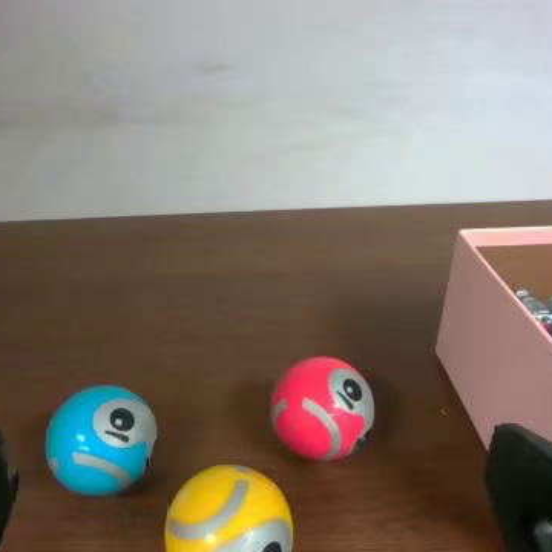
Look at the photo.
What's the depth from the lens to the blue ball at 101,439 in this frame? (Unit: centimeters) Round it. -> 25 cm.
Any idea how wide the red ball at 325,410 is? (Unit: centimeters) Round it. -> Best guess: 5 cm.
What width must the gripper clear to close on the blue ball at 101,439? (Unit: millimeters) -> Approximately 56 mm.
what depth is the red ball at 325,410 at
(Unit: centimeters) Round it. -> 27 cm, roughly.
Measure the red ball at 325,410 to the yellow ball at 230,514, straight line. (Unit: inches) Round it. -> I'd say 3 in.
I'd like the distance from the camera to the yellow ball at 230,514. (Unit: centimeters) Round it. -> The depth is 21 cm.
